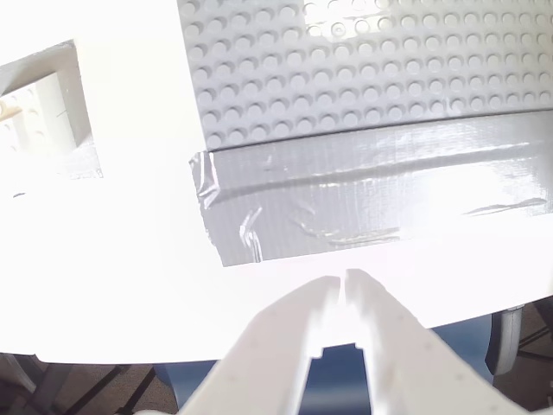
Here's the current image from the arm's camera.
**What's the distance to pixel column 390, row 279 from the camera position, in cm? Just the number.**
20.0

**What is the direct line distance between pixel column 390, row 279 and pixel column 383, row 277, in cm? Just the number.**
0.4

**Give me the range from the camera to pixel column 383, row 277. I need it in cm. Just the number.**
19.9

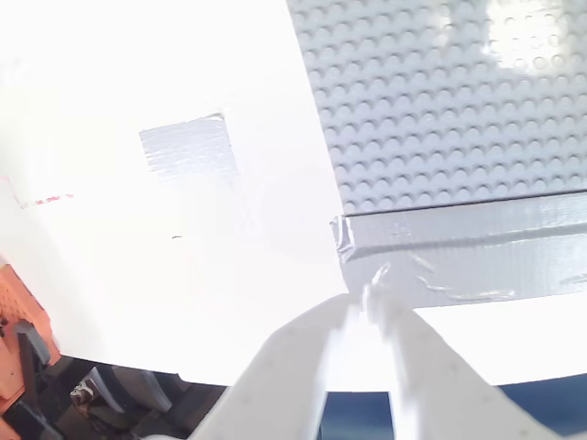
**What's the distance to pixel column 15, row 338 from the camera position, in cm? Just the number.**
30.4

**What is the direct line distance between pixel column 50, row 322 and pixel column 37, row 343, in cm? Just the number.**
2.8

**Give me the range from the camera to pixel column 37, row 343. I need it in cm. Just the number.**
30.7

